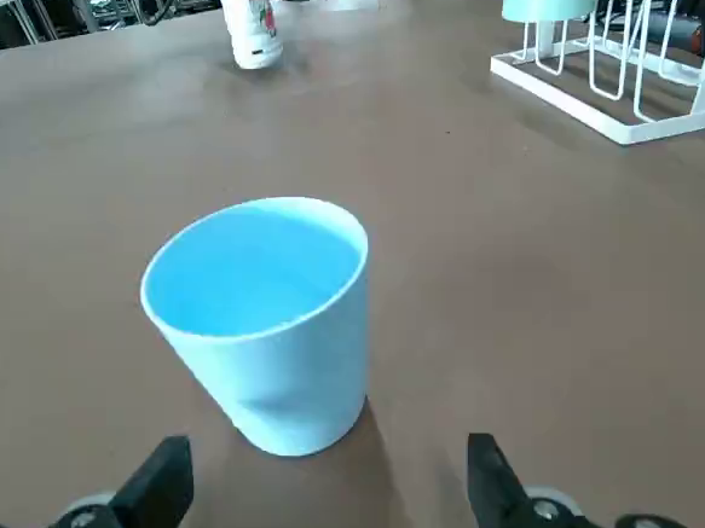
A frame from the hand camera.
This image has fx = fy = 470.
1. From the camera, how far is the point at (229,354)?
about 0.135 m
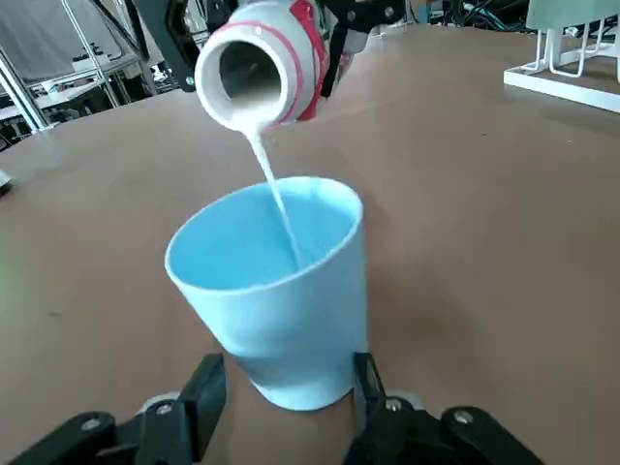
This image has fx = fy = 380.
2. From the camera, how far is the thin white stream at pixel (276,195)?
about 0.164 m
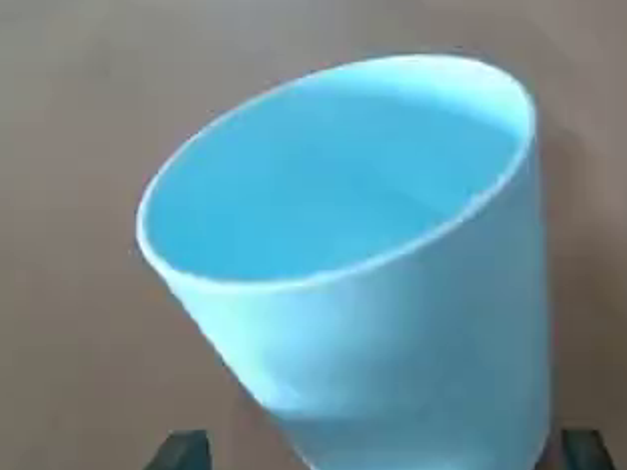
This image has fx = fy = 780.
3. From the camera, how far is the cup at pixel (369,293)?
about 0.117 m
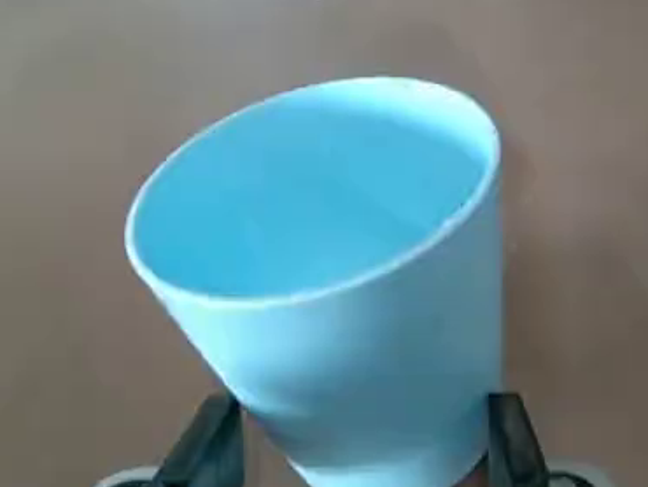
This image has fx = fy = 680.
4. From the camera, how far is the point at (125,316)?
about 0.257 m
